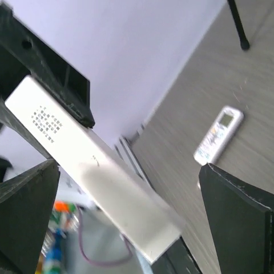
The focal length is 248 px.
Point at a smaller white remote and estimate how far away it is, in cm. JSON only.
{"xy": [219, 134], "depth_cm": 50.4}
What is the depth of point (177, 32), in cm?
75.2
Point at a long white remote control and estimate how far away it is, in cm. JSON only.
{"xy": [95, 171], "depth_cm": 15.7}
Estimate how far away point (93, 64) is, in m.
0.73
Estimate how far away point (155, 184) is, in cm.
64.1
